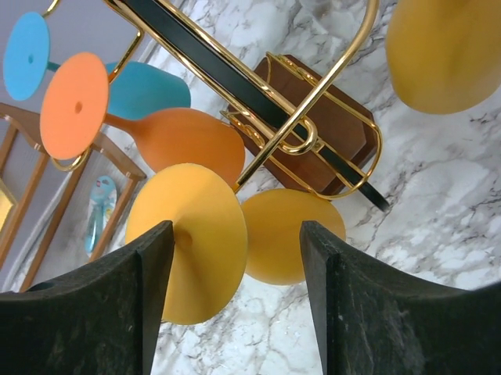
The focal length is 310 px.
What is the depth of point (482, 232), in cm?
30.3
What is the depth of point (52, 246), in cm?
69.6
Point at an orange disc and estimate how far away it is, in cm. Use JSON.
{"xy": [77, 94], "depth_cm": 20.6}
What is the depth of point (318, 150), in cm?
36.0
